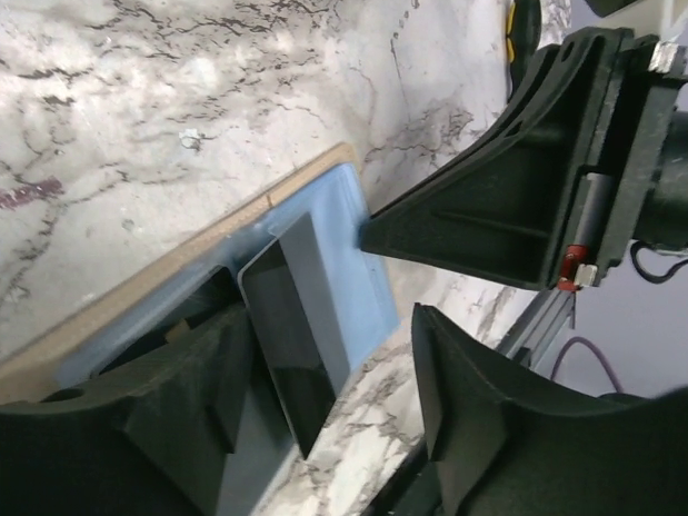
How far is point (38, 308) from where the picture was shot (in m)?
0.12

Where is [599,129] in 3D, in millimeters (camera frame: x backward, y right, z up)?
(-157, 94, 47)

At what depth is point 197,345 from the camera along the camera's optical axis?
4.09 inches

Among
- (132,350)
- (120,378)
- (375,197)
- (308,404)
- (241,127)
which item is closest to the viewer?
(120,378)

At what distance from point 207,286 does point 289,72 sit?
91mm

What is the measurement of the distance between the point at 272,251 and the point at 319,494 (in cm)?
13.5

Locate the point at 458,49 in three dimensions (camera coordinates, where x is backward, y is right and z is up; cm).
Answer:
(-28.5, 7.6, 13.8)

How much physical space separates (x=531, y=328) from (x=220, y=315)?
446mm

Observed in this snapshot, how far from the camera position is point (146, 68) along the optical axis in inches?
5.13

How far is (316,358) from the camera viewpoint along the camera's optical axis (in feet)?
0.61

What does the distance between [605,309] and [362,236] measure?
0.55m

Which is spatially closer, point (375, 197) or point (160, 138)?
point (160, 138)

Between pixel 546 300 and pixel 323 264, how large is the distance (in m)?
0.44

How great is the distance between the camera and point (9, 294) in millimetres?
110

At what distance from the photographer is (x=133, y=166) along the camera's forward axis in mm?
130

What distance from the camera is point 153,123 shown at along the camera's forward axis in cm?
13.4

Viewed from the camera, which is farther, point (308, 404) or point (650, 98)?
point (308, 404)

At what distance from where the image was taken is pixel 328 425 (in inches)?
8.59

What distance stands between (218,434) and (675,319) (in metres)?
0.64

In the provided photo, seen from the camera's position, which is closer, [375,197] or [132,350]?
[132,350]

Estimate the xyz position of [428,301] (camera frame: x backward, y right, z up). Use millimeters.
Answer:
(-290, 56, -29)

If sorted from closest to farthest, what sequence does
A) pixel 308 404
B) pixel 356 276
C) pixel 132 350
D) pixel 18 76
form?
pixel 18 76 < pixel 132 350 < pixel 308 404 < pixel 356 276

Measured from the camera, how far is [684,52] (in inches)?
5.49
